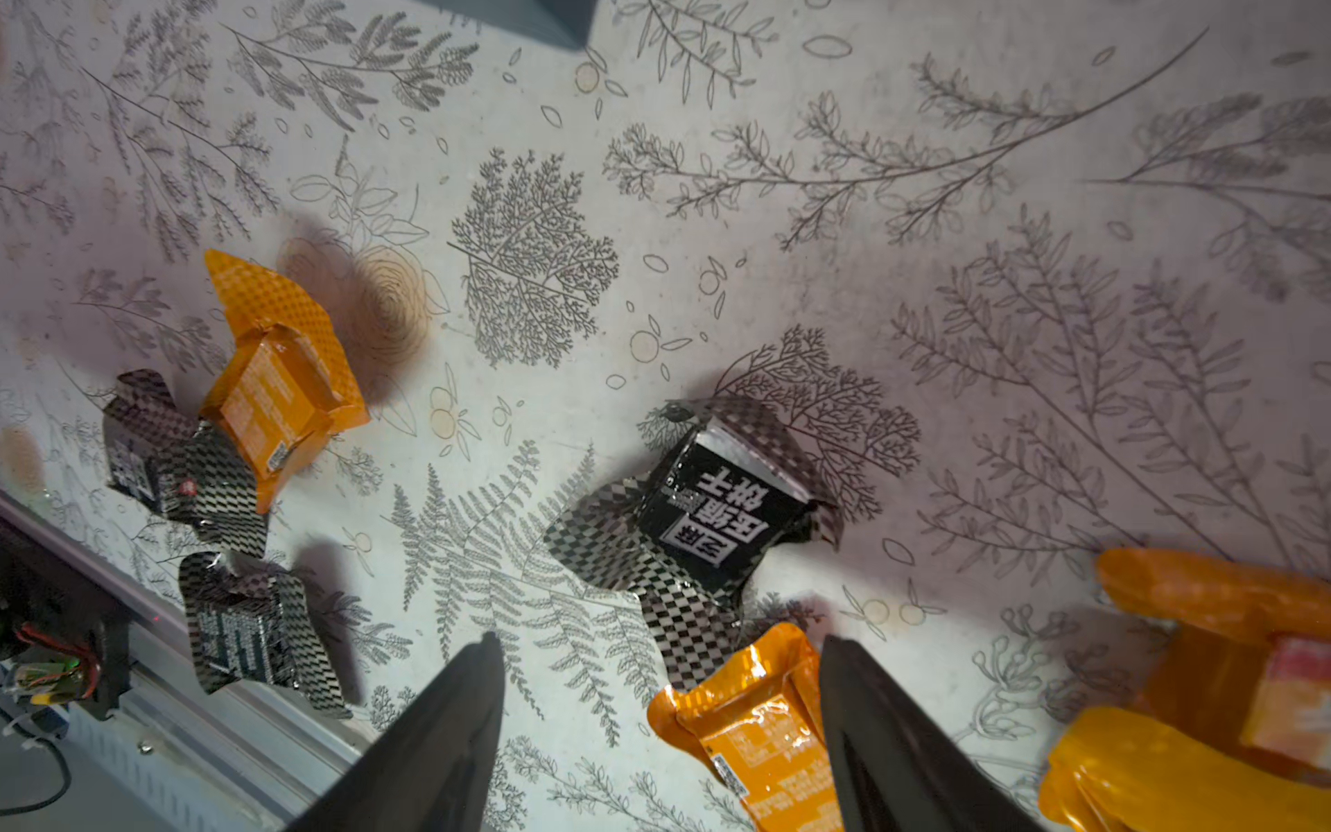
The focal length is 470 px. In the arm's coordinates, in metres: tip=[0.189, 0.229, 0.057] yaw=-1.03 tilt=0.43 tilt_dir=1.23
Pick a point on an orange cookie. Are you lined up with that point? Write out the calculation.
Orange cookie: at (757, 728)
Where the gripper would land: (694, 588)
Offset right in the picture ≈ 0.018 m
Offset up in the picture ≈ -0.034 m
Picture right, in the arm's axes = (cos(yaw), sin(yaw)) = (cos(-1.03), sin(-1.03)) = (0.515, -0.857)
Picture up, in the arm's axes = (-sin(yaw), cos(yaw)) = (0.857, 0.515)
Move = offset right × picture right + offset up × picture up = 0.018 × (0.515, -0.857) + (-0.034) × (0.857, 0.515) = (-0.020, -0.033) m
Target = tip + move = (0.189, 0.229) + (-0.020, -0.033) = (0.169, 0.196) m
Length of the move = √((-0.020)² + (-0.033)²) = 0.039 m
Lined up (within 0.02 m)? 0.039 ≥ 0.02, so no
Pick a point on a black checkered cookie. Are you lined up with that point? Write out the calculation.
Black checkered cookie: at (720, 518)
Where the gripper would land: (694, 588)
Offset right in the picture ≈ 0.008 m
Offset up in the picture ≈ 0.022 m
Picture right, in the arm's axes = (cos(yaw), sin(yaw)) = (cos(-1.03), sin(-1.03)) = (0.515, -0.857)
Picture up, in the arm's axes = (-sin(yaw), cos(yaw)) = (0.857, 0.515)
Move = offset right × picture right + offset up × picture up = 0.008 × (0.515, -0.857) + 0.022 × (0.857, 0.515) = (0.023, 0.004) m
Target = tip + move = (0.189, 0.229) + (0.023, 0.004) = (0.212, 0.233) m
Length of the move = √(0.023² + 0.004²) = 0.023 m
Lined up (within 0.02 m)? 0.023 ≥ 0.02, so no
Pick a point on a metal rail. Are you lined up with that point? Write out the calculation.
Metal rail: at (173, 720)
Where the gripper would land: (694, 588)
Offset right in the picture ≈ -0.296 m
Offset up in the picture ≈ -0.131 m
Picture right, in the arm's axes = (cos(yaw), sin(yaw)) = (cos(-1.03), sin(-1.03)) = (0.515, -0.857)
Picture up, in the arm's axes = (-sin(yaw), cos(yaw)) = (0.857, 0.515)
Move = offset right × picture right + offset up × picture up = -0.296 × (0.515, -0.857) + (-0.131) × (0.857, 0.515) = (-0.265, 0.186) m
Target = tip + move = (0.189, 0.229) + (-0.265, 0.186) = (-0.076, 0.415) m
Length of the move = √((-0.265)² + 0.186²) = 0.324 m
Lined up (within 0.02 m)? 0.324 ≥ 0.02, so no
